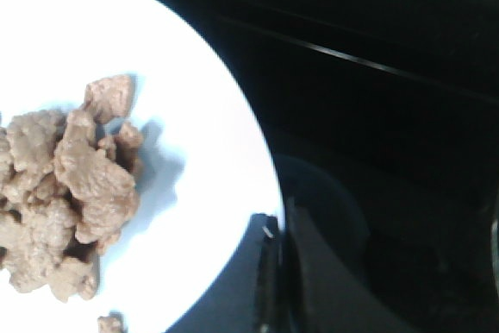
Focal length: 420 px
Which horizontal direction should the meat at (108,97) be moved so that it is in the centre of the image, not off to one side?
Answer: Right.
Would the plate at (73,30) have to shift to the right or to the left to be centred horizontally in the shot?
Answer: Right.
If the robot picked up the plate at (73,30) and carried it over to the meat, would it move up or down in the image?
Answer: Down.
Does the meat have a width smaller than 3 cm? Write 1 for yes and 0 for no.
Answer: 1
